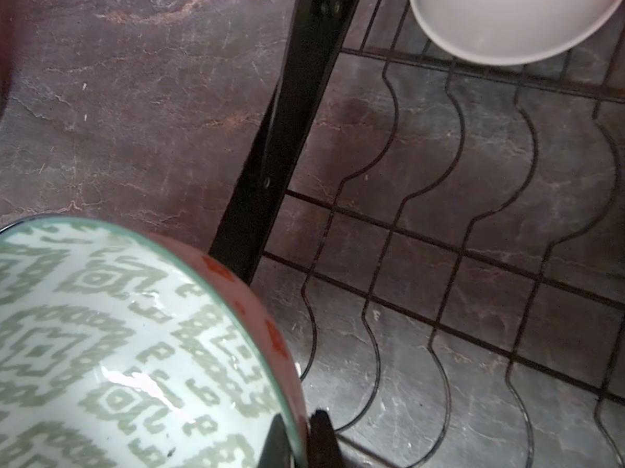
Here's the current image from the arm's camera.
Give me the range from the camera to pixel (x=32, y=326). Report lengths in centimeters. Maybe 11.4 centimeters.
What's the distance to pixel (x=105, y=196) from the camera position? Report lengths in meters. Roughly 0.275 meters from the viewpoint.
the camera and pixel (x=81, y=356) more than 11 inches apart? No.
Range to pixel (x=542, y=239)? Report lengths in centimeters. That's 19.1 centimeters.
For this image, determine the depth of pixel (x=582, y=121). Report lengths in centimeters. 19.5 centimeters from the camera.
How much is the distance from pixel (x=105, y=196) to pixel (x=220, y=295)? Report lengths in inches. About 9.9 inches apart.
